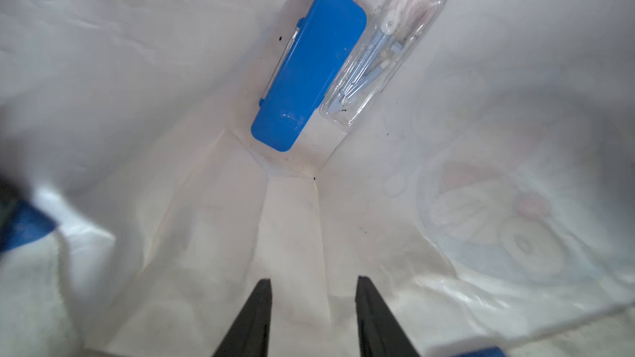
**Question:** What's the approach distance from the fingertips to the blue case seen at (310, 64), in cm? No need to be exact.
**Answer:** About 20 cm.

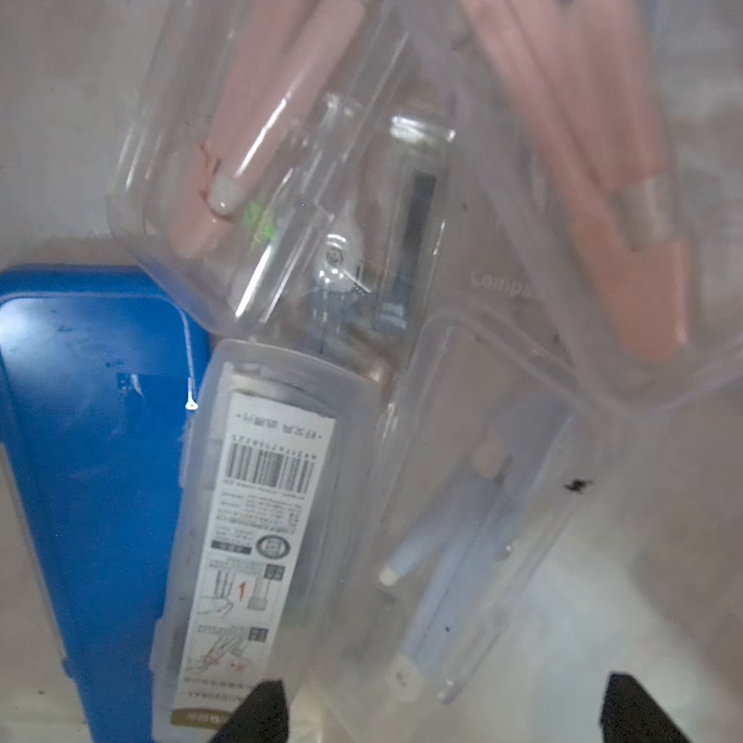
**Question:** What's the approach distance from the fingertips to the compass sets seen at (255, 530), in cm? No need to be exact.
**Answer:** About 4 cm.

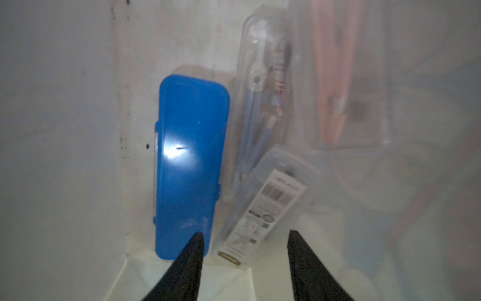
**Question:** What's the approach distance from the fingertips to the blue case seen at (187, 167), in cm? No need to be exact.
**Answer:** About 5 cm.

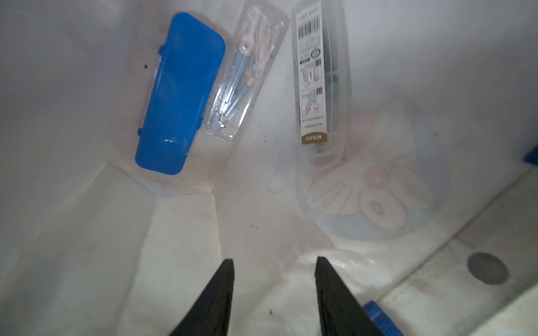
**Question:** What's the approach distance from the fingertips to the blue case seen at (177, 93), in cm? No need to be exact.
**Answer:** About 17 cm.

